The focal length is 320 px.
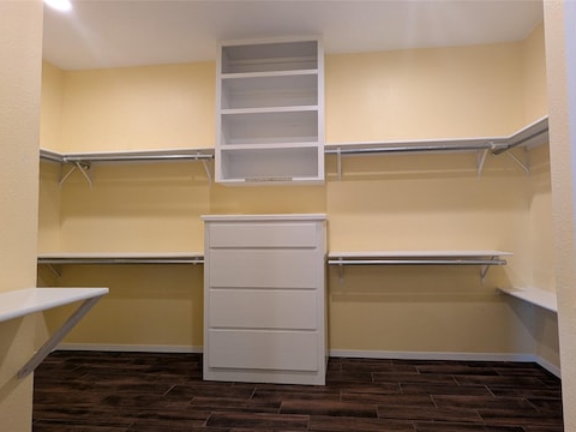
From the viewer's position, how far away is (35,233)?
1273 millimetres

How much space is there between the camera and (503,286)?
7.89 ft

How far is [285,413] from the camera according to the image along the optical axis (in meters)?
1.84

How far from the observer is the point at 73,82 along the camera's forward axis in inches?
123

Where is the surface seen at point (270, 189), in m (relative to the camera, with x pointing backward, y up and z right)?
(-2.76, 0.23, -0.14)

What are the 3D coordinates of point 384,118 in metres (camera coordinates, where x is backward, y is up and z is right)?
(-2.63, 0.82, 0.81)

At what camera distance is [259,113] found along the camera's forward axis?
2528 mm

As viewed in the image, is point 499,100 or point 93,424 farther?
point 499,100

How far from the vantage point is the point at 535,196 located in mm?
2279

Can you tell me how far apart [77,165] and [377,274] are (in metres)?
2.74

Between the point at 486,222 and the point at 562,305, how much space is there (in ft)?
5.91

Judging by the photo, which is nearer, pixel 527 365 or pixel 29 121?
pixel 29 121

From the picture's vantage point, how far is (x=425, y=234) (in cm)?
253

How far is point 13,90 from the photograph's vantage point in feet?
3.90

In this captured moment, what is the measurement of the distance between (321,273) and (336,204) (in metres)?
0.71

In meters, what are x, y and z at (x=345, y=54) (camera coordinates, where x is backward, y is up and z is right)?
(-2.71, 1.37, 0.49)

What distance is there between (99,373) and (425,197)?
2.83 meters

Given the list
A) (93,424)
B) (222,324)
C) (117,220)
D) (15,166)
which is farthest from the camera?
(117,220)

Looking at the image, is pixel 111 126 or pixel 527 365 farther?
pixel 111 126

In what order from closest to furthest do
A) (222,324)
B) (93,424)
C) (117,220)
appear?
(93,424) < (222,324) < (117,220)

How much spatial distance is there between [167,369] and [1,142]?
1969 millimetres

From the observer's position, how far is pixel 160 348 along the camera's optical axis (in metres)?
2.86

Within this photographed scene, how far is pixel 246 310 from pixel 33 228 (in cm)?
135
